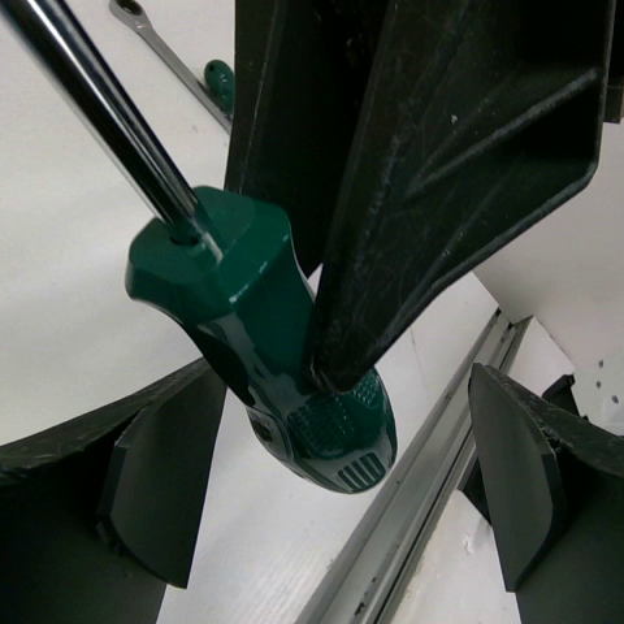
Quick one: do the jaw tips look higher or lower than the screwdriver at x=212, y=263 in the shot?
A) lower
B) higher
A

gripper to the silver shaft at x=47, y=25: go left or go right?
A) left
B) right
A

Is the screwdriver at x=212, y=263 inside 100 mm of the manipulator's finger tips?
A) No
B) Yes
B

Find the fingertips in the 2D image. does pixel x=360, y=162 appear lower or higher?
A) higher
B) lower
A

